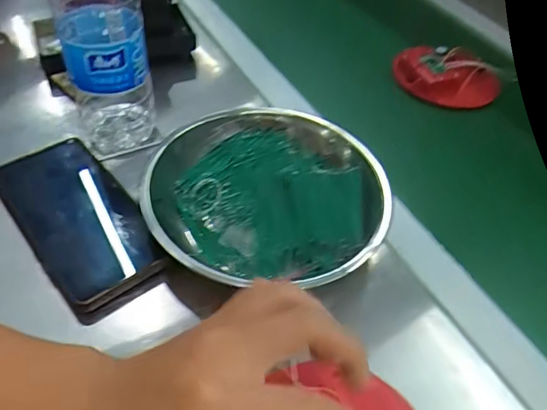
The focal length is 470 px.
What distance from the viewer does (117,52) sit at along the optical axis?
1.170 feet

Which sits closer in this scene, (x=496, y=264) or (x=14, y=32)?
(x=496, y=264)

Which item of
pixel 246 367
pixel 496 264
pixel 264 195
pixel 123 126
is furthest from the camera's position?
pixel 496 264

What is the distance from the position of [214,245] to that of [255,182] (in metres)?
0.066

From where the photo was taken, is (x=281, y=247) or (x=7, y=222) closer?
(x=281, y=247)

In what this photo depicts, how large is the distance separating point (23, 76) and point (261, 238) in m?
0.452

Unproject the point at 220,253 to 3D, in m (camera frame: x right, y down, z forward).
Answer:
(-0.040, 0.037, 0.351)

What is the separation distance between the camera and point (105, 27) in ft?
1.141

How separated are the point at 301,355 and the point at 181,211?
188 mm

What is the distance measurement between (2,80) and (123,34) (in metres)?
0.367

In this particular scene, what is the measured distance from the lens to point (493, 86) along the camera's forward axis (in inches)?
22.24

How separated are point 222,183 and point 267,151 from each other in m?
0.053

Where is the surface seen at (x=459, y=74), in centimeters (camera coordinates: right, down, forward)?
(21.8, -15.3, 54.8)

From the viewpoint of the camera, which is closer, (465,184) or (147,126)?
(147,126)

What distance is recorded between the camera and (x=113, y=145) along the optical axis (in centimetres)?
43.0

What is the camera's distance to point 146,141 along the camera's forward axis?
1.436 ft

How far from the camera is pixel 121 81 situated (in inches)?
14.71

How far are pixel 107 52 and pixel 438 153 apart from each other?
42.5cm

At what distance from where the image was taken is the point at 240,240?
1.202 ft

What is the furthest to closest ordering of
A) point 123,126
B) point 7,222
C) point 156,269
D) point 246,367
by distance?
point 7,222 > point 123,126 > point 156,269 > point 246,367

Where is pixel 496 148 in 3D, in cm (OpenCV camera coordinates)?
(26.2, -6.6, 55.0)

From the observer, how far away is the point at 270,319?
0.223 metres

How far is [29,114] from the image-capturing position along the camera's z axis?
65.9cm
